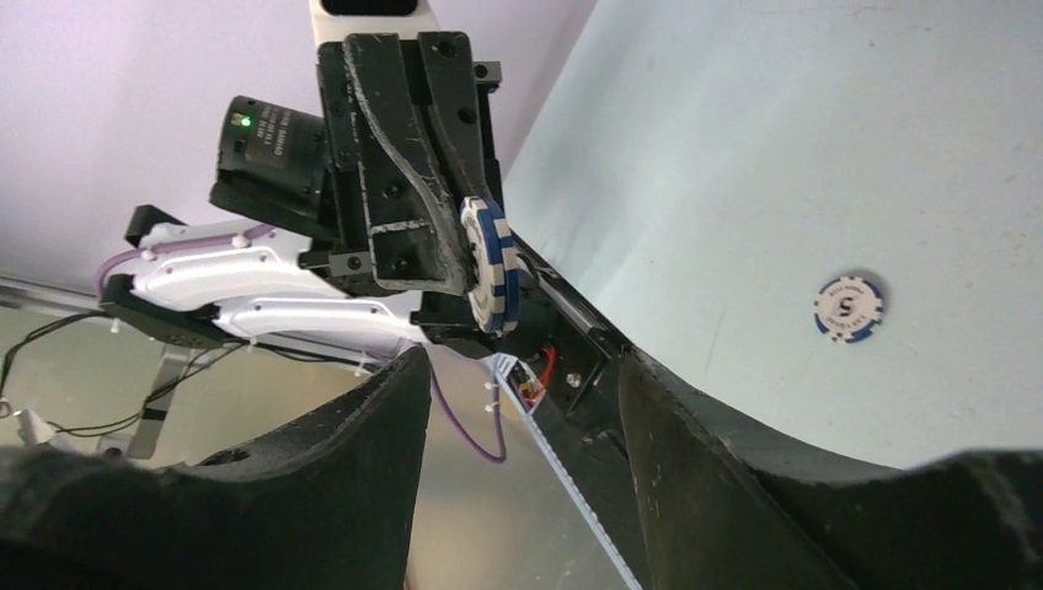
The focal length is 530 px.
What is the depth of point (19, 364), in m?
0.66
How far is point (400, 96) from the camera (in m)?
0.20
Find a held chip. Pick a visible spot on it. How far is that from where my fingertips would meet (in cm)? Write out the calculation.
Where the fingertips would meet: pixel (524, 358), depth: about 14.9 cm
Held chip: pixel (492, 263), depth: about 13.8 cm
Ahead = object depth - fingertip depth = 13.8 - 14.9 = -1.1 cm
Right of the fingertips: about -0.8 cm
Down from the fingertips: about -2.6 cm
Total distance = sqrt(ahead^2 + right^2 + down^2) = sqrt((-1.1)^2 + (-0.8)^2 + (-2.6)^2) = 2.9 cm
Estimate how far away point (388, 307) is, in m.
0.47
